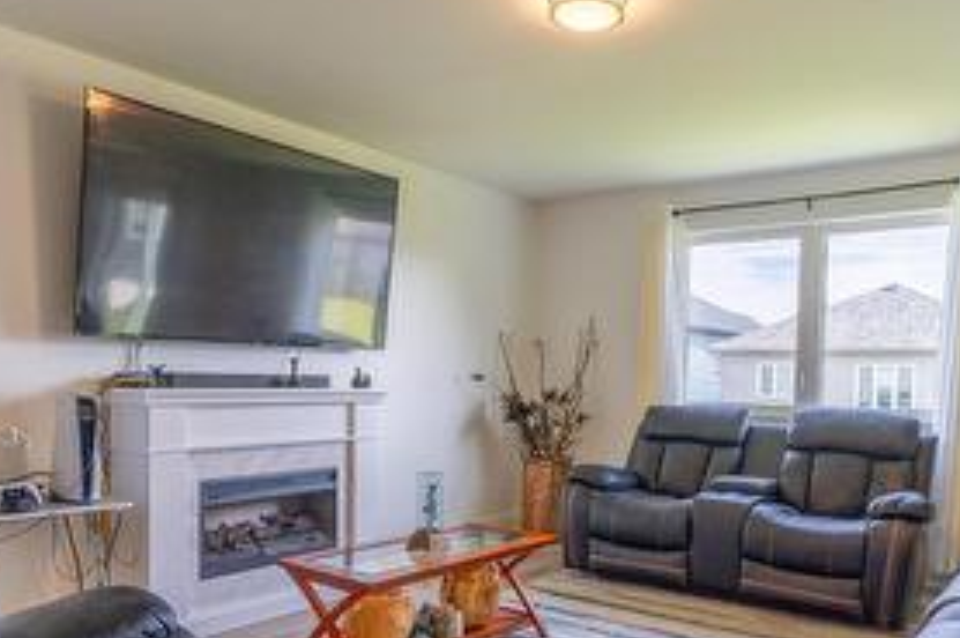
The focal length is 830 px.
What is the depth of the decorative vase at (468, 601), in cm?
332.6
